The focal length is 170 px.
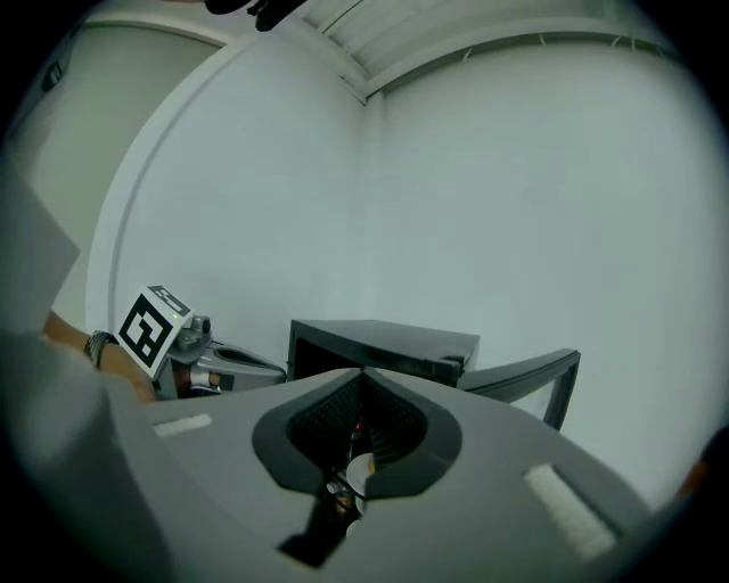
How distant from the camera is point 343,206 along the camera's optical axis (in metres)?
0.858

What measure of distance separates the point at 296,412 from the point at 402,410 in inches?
1.85

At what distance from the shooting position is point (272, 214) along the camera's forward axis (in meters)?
0.594

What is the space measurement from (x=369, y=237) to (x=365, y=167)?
1.521 ft

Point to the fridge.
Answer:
[382,343]

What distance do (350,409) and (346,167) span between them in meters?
1.092

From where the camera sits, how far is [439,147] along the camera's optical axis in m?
0.657

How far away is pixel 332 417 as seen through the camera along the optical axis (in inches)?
2.91

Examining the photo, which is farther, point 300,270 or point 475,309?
point 300,270

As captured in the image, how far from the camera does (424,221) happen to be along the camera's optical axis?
67.5 centimetres

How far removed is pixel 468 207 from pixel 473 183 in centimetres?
11.4

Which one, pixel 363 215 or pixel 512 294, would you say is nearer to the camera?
pixel 512 294

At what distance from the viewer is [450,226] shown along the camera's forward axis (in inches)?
24.17

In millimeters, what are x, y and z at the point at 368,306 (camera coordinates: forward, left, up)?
(778, -12, -89)

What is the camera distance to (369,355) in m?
0.244

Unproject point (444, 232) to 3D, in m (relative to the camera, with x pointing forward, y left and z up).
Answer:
(0.624, -0.310, 0.214)

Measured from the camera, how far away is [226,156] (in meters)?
0.431

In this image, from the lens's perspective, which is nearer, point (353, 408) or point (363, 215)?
point (353, 408)
